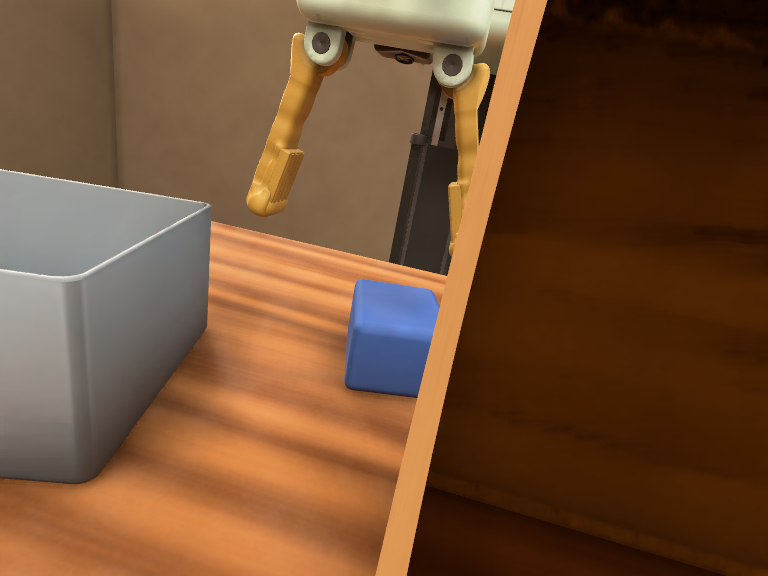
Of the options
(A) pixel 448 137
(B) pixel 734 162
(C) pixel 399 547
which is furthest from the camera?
(A) pixel 448 137

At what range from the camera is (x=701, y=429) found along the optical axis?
0.155 m

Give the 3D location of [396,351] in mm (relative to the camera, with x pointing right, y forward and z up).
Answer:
(7, 225, -34)

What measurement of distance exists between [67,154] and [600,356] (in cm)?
222.8

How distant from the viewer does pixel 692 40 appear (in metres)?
0.120

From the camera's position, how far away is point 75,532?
0.448 ft

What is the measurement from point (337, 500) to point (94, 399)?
9.5 cm

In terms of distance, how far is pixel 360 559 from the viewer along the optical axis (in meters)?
0.145

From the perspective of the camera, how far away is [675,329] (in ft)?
0.478

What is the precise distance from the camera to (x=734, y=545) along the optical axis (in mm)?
167

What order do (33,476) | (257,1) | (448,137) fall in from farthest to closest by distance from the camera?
(257,1)
(448,137)
(33,476)

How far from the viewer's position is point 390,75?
1683 millimetres

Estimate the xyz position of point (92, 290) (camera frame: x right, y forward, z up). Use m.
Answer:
(-0.092, 0.133, -0.001)

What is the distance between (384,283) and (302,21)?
1.784m

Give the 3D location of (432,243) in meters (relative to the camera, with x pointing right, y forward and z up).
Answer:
(0.080, 0.700, 0.073)

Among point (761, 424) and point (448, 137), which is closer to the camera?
point (761, 424)

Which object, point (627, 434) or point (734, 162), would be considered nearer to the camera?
point (734, 162)

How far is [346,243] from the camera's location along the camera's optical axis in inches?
76.29

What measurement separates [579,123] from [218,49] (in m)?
2.050

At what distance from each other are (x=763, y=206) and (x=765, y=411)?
7.3cm

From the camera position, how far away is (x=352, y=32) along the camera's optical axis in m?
0.207

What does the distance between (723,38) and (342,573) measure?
0.197m

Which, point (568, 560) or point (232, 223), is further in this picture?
point (232, 223)
